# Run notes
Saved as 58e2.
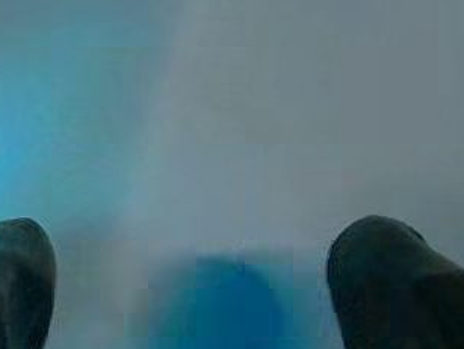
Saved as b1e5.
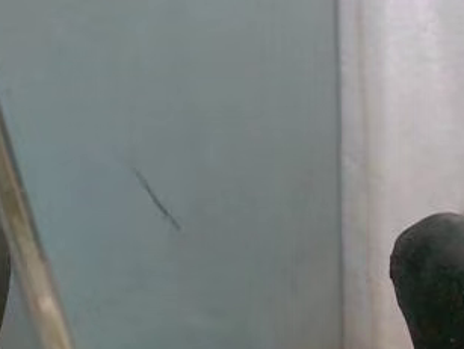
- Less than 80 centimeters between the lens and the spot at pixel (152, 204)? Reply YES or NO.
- YES
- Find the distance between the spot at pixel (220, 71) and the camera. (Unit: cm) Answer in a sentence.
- It's 58.0 centimeters away.
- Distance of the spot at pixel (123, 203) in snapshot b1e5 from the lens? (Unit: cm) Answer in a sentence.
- That's 54.3 centimeters.
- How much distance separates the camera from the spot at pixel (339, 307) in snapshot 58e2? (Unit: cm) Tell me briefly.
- Maybe 9.9 centimeters.
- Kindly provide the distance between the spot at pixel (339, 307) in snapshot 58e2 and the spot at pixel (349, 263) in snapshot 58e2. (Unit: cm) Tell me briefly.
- Around 0.9 centimeters, point to point.
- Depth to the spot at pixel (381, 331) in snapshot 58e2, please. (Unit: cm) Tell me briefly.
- Approximately 8.4 centimeters.
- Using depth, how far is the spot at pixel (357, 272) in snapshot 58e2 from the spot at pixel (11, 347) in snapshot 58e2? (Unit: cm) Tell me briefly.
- ~5.0 centimeters
